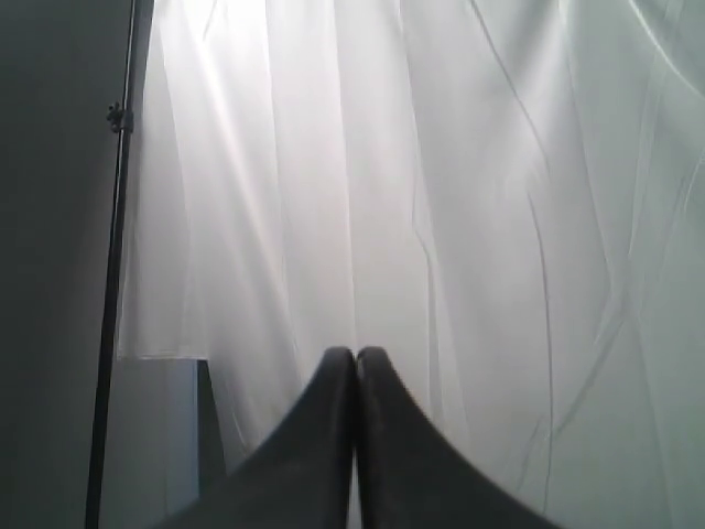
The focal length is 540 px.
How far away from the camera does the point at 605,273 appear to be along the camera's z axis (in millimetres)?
767

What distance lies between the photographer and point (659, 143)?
2.585ft

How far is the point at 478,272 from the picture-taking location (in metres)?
0.781

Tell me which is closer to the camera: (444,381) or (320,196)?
(444,381)

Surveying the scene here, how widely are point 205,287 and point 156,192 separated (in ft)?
0.604

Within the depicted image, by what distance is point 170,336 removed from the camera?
86.0 cm

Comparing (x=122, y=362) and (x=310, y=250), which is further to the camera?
(x=122, y=362)

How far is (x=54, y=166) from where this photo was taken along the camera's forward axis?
0.892 meters

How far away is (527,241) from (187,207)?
1.754ft

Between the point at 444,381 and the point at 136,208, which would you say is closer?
the point at 444,381

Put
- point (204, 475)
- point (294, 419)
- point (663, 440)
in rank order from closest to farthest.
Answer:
point (294, 419) < point (663, 440) < point (204, 475)

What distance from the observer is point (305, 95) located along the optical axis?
2.795 ft

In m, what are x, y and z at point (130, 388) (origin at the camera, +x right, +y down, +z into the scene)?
(-0.351, 0.237, 0.868)

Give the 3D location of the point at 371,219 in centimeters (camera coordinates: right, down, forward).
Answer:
(3.1, -2.9, 81.2)

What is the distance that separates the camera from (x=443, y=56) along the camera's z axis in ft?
2.790

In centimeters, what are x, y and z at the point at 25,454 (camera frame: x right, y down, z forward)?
(-50.3, 33.3, 84.6)

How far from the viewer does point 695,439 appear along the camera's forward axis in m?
0.727

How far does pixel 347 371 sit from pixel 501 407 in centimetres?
70.9

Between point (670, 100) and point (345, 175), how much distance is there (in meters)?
0.481

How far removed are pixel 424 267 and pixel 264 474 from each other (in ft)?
2.405

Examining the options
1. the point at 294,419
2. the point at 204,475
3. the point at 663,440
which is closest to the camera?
the point at 294,419

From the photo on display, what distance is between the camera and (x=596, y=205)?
78.6 centimetres

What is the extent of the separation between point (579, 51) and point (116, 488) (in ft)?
3.202
